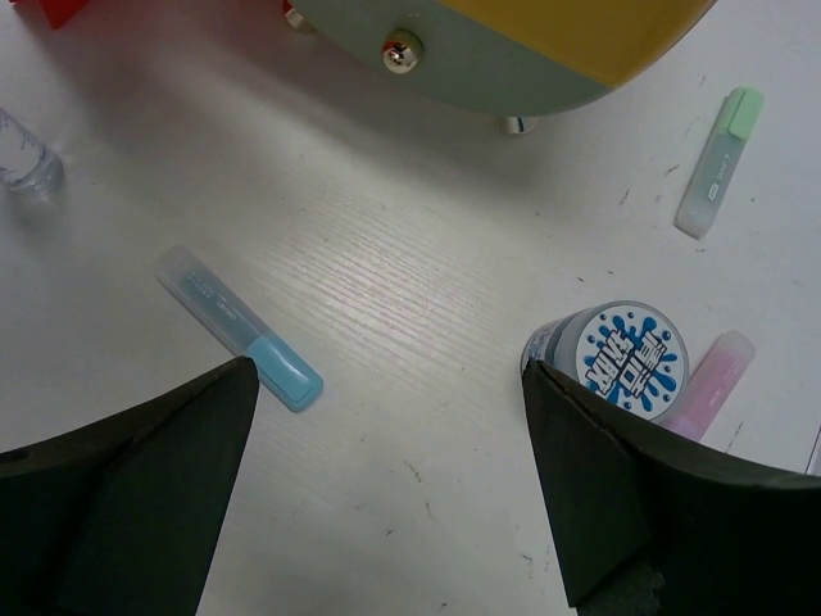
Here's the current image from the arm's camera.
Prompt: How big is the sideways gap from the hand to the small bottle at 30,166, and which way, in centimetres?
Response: Left 20.3 centimetres

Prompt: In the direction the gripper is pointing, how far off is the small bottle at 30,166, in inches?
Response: 6.0 inches

